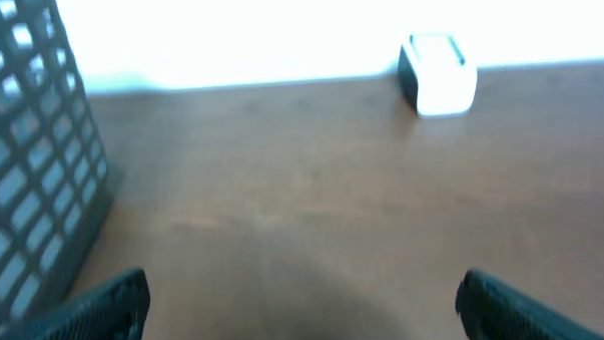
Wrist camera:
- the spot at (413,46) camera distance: 19.8 inches
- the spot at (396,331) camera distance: 9.7 inches
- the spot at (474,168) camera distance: 15.6 inches
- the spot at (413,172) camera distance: 15.5 inches
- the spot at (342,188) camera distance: 14.7 inches
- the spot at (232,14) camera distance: 20.5 inches
